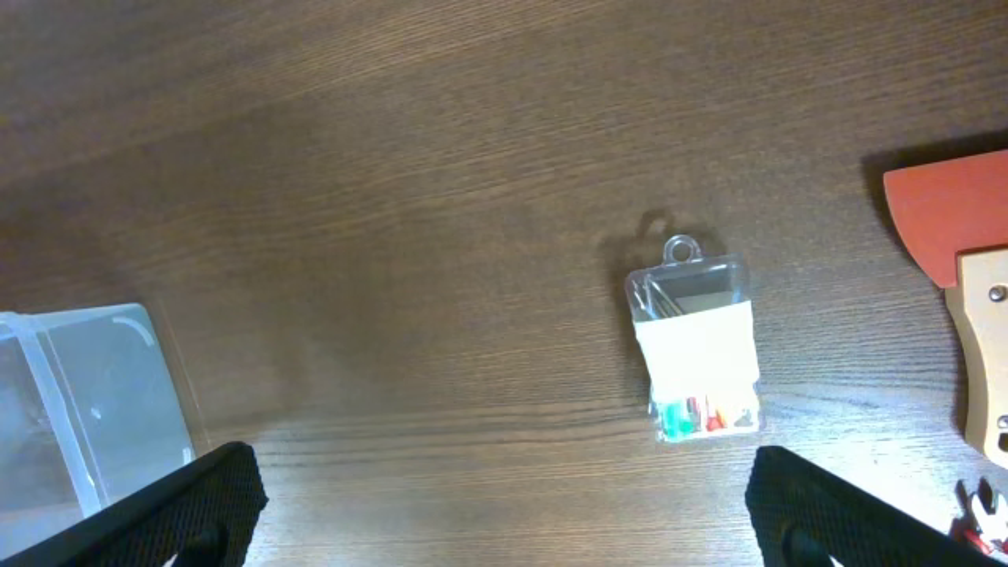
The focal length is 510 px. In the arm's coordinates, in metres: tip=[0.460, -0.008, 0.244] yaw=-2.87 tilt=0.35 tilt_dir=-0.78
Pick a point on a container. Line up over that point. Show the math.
Container: at (92, 424)
Where the gripper would land: (568, 287)
Gap right in the picture ≈ -0.310 m
Gap up in the picture ≈ -0.091 m
Picture right, in the arm's axes = (cos(yaw), sin(yaw)) = (cos(-2.87), sin(-2.87)) = (-0.963, -0.268)
Picture up, in the arm's axes = (-sin(yaw), cos(yaw)) = (0.268, -0.963)
Move = gap right × picture right + gap up × picture up = -0.310 × (-0.963, -0.268) + (-0.091) × (0.268, -0.963) = (0.274, 0.171) m
New position = tip + move = (0.460, -0.008) + (0.274, 0.171) = (0.734, 0.163) m
Length of the move = √(0.274² + 0.171²) = 0.323 m
Lined up before moving (within 0.02 m)? 0.323 ≥ 0.02, so no
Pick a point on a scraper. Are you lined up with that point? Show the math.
Scraper: at (947, 196)
Where the gripper would land: (568, 287)
Gap right in the picture ≈ 0.208 m
Gap up in the picture ≈ 0.058 m
Picture right, in the arm's axes = (cos(yaw), sin(yaw)) = (cos(-2.87), sin(-2.87)) = (-0.963, -0.268)
Picture up, in the arm's axes = (-sin(yaw), cos(yaw)) = (0.268, -0.963)
Move = gap right × picture right + gap up × picture up = 0.208 × (-0.963, -0.268) + 0.058 × (0.268, -0.963) = (-0.185, -0.112) m
New position = tip + move = (0.460, -0.008) + (-0.185, -0.112) = (0.275, -0.120) m
Length of the move = √((-0.185)² + (-0.112)²) = 0.216 m
Lined up (within 0.02 m)? 0.216 ≥ 0.02, so no
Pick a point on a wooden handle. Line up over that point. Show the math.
Wooden handle: at (974, 300)
Where the gripper would land: (568, 287)
Gap right in the picture ≈ 0.227 m
Gap up in the picture ≈ 0.001 m
Picture right, in the arm's axes = (cos(yaw), sin(yaw)) = (cos(-2.87), sin(-2.87)) = (-0.963, -0.268)
Picture up, in the arm's axes = (-sin(yaw), cos(yaw)) = (0.268, -0.963)
Move = gap right × picture right + gap up × picture up = 0.227 × (-0.963, -0.268) + 0.001 × (0.268, -0.963) = (-0.218, -0.062) m
New position = tip + move = (0.460, -0.008) + (-0.218, -0.062) = (0.242, -0.070) m
Length of the move = √((-0.218)² + (-0.062)²) = 0.227 m
Lined up before moving (within 0.02 m)? 0.227 ≥ 0.02, so no
